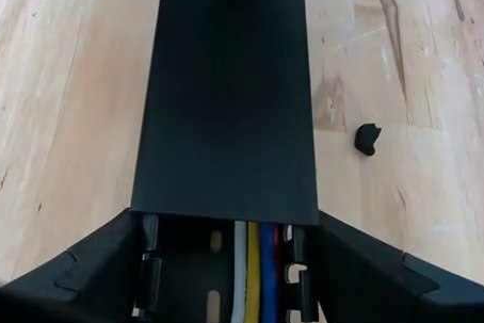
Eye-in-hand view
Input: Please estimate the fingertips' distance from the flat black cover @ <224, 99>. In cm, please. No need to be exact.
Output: approx. 4 cm
